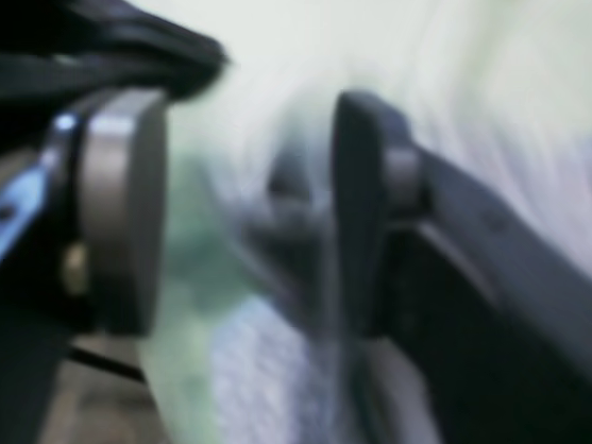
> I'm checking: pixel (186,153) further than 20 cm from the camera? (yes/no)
yes
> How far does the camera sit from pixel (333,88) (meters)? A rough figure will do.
Its depth is about 0.27 m.
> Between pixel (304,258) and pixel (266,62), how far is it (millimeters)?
Roughly 116 mm.
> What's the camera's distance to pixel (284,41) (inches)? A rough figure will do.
Depth: 12 in.
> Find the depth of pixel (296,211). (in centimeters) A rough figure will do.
25 cm or so.
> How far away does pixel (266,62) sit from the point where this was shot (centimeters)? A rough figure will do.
Estimated at 29 cm.
